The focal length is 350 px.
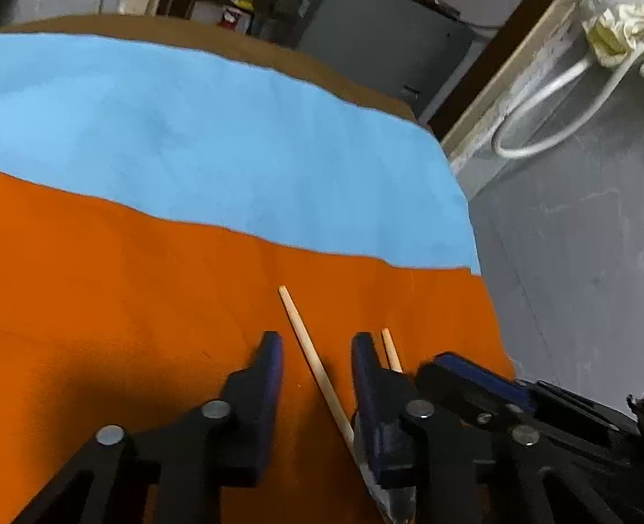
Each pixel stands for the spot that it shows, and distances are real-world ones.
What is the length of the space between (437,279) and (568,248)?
0.554 meters

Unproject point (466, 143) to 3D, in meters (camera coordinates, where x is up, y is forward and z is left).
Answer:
(0.265, 0.715, -0.325)

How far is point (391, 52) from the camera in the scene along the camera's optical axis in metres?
0.870

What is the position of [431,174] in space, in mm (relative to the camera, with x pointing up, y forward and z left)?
(72, 275, -90)

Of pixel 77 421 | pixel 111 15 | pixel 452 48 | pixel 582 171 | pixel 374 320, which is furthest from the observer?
pixel 452 48

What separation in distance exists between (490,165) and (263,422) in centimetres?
83.2

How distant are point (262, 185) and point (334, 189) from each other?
4.7 centimetres

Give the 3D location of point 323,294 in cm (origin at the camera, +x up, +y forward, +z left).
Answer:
(-1.6, 16.9, -0.1)

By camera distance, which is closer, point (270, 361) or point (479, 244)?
point (270, 361)

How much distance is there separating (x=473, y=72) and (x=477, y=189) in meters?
0.292

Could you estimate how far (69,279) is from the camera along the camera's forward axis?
0.108 meters

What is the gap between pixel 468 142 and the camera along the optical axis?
0.712 metres

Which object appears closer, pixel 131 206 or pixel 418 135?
pixel 131 206

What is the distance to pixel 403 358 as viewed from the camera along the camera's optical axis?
17.1cm

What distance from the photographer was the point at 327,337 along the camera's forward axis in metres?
0.156

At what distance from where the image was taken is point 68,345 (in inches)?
3.80

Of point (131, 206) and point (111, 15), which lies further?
point (111, 15)

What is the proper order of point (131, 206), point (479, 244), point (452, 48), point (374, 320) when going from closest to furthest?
point (131, 206) → point (374, 320) → point (479, 244) → point (452, 48)

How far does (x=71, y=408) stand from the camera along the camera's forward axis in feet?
0.284

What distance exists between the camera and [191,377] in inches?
4.57

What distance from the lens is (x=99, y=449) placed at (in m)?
0.060

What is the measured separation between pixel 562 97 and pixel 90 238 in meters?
0.841

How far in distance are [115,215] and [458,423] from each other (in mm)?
148
